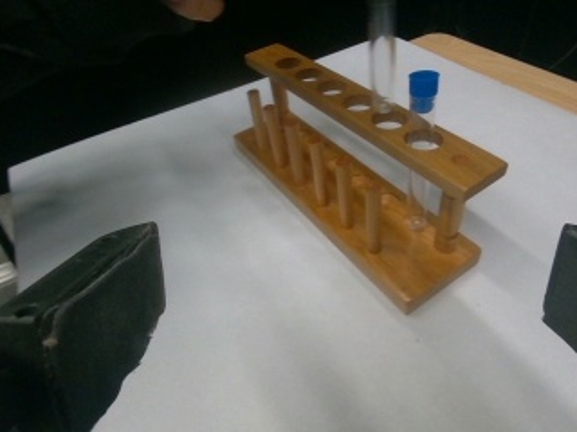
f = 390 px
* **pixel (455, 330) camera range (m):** 0.23
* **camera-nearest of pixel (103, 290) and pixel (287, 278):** pixel (103, 290)
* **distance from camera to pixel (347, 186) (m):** 0.25
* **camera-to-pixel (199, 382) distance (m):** 0.23
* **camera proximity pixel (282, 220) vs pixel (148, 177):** pixel (282, 220)
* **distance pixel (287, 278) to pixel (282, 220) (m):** 0.06
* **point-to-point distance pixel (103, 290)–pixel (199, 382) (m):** 0.18
